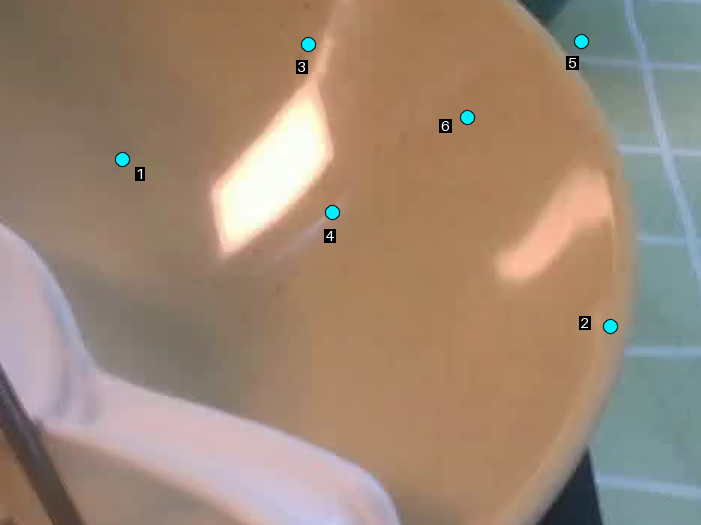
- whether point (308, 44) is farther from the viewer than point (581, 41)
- No.
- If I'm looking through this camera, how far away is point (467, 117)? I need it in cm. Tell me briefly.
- Close to 26.7cm.
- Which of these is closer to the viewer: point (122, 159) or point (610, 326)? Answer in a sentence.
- The closer one is point (610, 326).
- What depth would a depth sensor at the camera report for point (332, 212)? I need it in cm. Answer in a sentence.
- I'd estimate 28.7cm.
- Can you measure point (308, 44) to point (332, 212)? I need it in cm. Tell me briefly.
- Close to 3.6cm.
